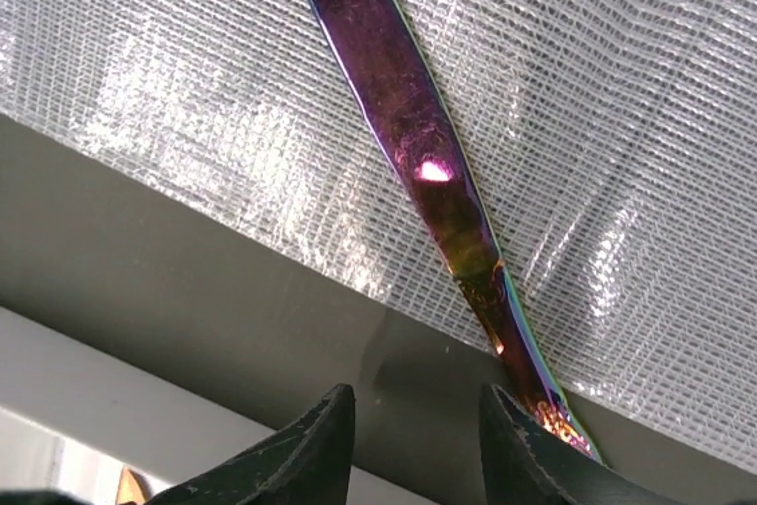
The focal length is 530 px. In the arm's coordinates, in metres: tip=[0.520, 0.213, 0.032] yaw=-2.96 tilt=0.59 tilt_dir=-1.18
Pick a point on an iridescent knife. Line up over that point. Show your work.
Iridescent knife: pixel (370, 38)
Where the gripper would land: (419, 384)
Error right in the picture ≈ -0.012 m
Error up in the picture ≈ 0.091 m
Picture right, in the arm's axes = (cos(yaw), sin(yaw)) = (cos(-2.96), sin(-2.96)) = (-0.984, -0.181)
Picture up, in the arm's axes = (-sin(yaw), cos(yaw)) = (0.181, -0.984)
Move = error right × picture right + error up × picture up = -0.012 × (-0.984, -0.181) + 0.091 × (0.181, -0.984) = (0.028, -0.087) m
Goal = tip + move = (0.520, 0.213) + (0.028, -0.087) = (0.548, 0.126) m
Distance to move = √(0.028² + (-0.087)²) = 0.091 m
Already lined up (within 0.02 m)? 0.091 ≥ 0.02, so no
